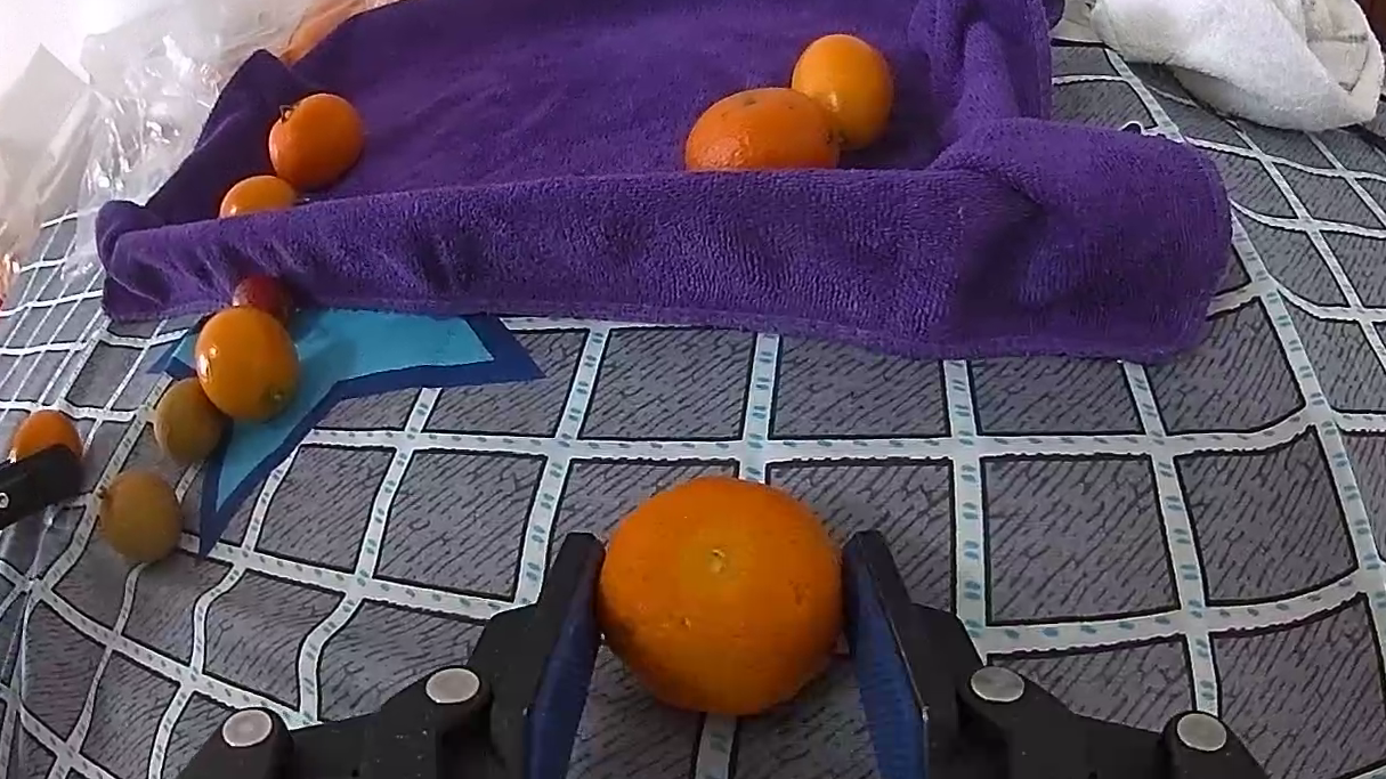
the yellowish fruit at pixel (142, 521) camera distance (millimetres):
138
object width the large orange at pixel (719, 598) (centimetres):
3.7
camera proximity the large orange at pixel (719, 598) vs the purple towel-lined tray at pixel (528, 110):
large orange
